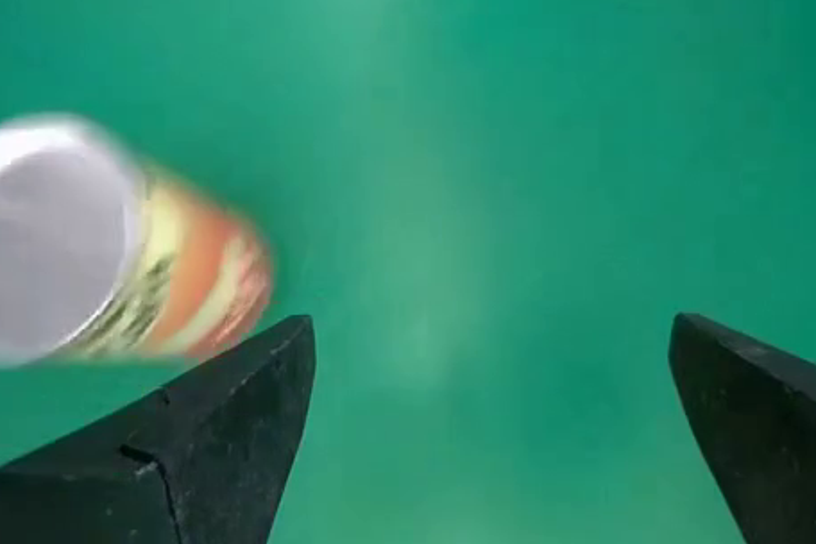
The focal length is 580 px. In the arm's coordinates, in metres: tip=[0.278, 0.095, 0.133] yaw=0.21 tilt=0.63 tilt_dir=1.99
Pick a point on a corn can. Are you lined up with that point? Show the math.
Corn can: pixel (63, 242)
Going straight down, the gripper lands at: (527, 374)
Offset right in the picture: about -0.124 m
Offset up in the picture: about 0.032 m
Picture right, in the arm's axes = (cos(yaw), sin(yaw)) = (cos(0.21), sin(0.21)) = (0.978, 0.208)
Picture up, in the arm's axes = (-sin(yaw), cos(yaw)) = (-0.208, 0.978)
Move = offset right * picture right + offset up * picture up = -0.124 * (0.978, 0.208) + 0.032 * (-0.208, 0.978) = (-0.128, 0.006) m
New position = tip + move = (0.278, 0.095) + (-0.128, 0.006) = (0.150, 0.101) m
Distance to move = sqrt((-0.128)^2 + 0.006^2) = 0.128 m
Lined up (within 0.02 m)? 0.128 >= 0.02, so no
